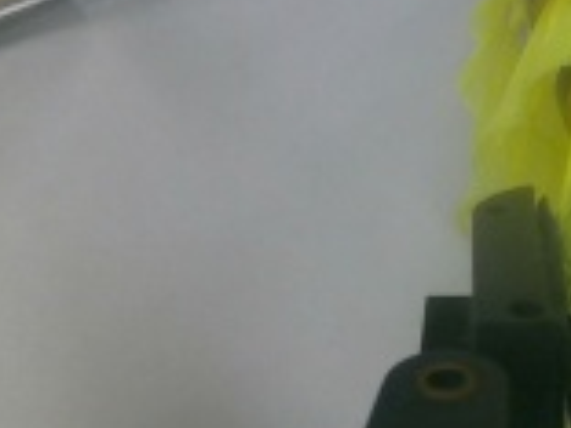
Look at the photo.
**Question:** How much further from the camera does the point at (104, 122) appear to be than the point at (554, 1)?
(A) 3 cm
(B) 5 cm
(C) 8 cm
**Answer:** C

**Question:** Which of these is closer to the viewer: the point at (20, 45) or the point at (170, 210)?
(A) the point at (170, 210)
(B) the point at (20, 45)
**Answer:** A

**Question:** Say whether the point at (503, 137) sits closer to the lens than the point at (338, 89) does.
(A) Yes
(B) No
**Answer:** A

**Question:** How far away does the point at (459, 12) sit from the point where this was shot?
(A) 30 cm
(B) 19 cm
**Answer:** B

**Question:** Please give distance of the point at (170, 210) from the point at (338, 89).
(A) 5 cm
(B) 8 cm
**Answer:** A

